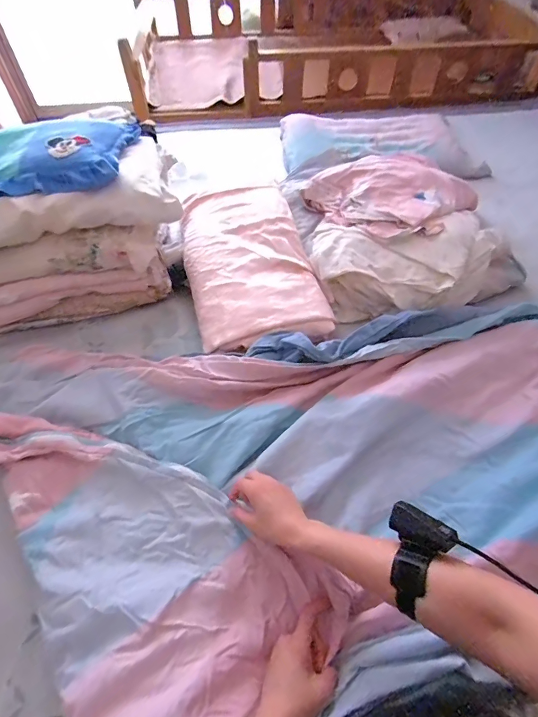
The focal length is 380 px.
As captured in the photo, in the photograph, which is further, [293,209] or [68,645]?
[293,209]

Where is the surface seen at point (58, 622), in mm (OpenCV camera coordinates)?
(-270, 339, 488)

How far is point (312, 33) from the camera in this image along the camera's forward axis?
7.065 feet

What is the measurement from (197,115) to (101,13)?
3.574 ft

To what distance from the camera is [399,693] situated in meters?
0.469

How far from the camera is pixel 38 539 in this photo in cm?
54.0

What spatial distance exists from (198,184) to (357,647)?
1187mm

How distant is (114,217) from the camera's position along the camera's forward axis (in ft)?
2.381

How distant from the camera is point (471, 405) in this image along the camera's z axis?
75.4 centimetres

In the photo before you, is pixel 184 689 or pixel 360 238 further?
pixel 360 238

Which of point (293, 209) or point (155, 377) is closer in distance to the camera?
point (155, 377)

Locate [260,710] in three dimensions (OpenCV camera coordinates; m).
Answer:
(-0.010, 0.415, 0.448)

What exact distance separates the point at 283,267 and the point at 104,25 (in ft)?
7.552

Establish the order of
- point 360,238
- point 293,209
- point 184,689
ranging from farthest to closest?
point 293,209, point 360,238, point 184,689

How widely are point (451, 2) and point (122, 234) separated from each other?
2186 mm

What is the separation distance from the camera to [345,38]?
2.164 metres

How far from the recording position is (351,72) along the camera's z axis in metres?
1.587

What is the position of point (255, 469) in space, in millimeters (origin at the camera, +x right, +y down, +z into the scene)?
(-22, 179, 616)

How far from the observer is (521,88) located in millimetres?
1490

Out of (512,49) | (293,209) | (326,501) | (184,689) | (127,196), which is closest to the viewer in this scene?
(184,689)

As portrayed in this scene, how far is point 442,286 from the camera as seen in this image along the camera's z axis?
0.810 meters

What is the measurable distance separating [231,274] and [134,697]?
71.6cm

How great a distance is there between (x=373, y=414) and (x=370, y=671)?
1.241ft
